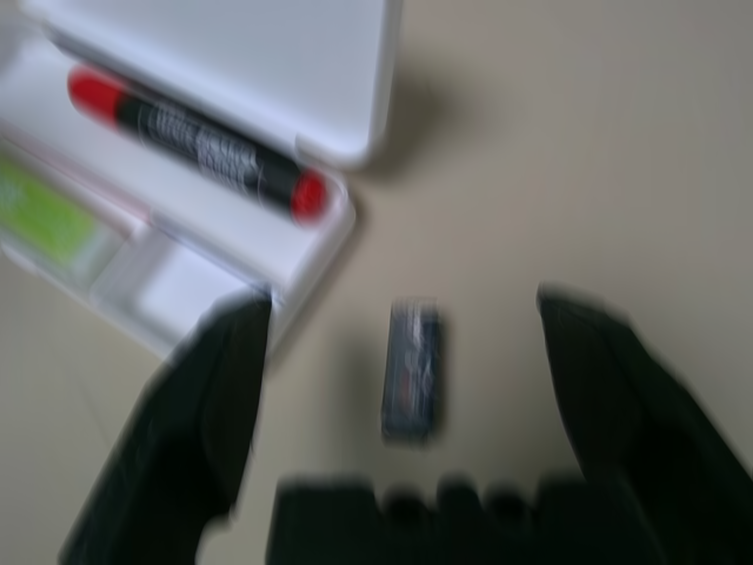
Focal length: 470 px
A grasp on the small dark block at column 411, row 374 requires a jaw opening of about 0.6 in.
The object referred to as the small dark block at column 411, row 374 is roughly 1.6 in long.
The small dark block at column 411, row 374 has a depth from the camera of 5.7 in.
